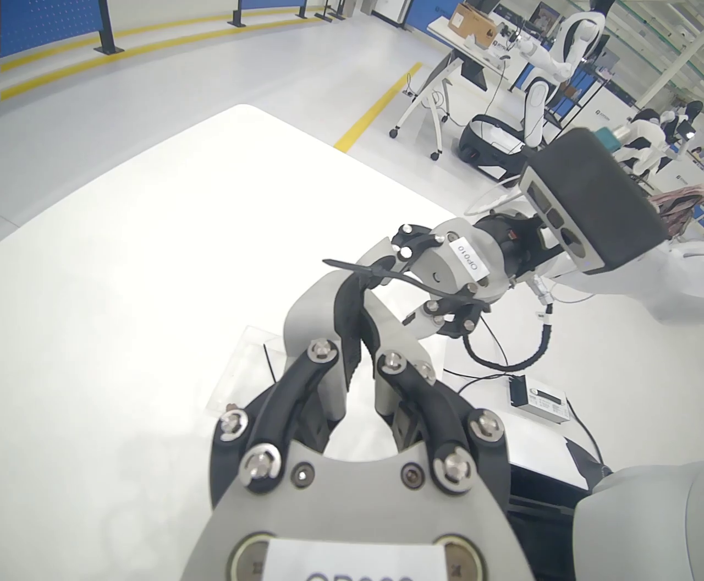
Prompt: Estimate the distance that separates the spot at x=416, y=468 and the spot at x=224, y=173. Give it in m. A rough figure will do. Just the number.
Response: 0.54

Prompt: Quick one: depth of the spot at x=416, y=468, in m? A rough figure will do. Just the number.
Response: 0.06

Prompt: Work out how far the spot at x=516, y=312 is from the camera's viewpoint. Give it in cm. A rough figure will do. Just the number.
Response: 163

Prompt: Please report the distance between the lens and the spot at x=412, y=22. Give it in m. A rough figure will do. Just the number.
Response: 4.33

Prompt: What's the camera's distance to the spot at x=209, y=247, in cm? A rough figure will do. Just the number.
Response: 37

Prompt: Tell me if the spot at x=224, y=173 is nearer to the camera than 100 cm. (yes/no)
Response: yes

